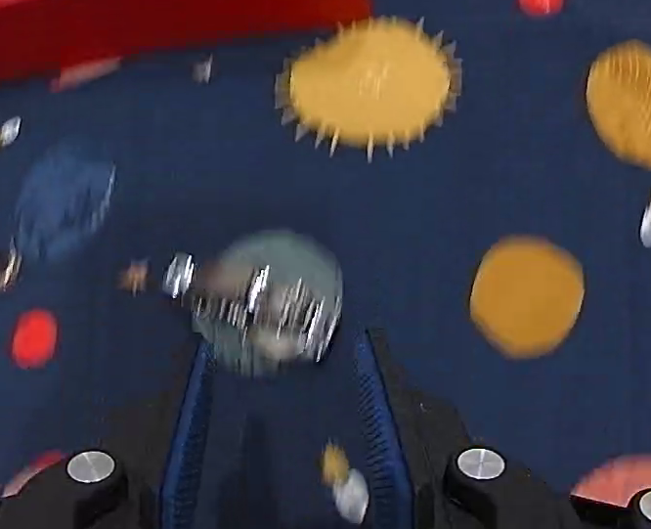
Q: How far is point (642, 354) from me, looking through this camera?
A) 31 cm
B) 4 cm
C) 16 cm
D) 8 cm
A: C)
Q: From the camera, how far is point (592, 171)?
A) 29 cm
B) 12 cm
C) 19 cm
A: C)
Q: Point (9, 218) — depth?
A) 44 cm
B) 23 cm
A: B)
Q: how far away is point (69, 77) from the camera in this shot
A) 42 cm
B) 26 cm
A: B)
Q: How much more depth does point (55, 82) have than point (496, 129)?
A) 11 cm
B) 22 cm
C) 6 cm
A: C)
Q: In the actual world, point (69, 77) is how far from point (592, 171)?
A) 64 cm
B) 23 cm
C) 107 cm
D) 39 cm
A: B)
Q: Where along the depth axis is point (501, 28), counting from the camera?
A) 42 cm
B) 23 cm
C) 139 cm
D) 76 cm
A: B)
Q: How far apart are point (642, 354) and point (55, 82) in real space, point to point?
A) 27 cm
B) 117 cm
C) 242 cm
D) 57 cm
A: A)
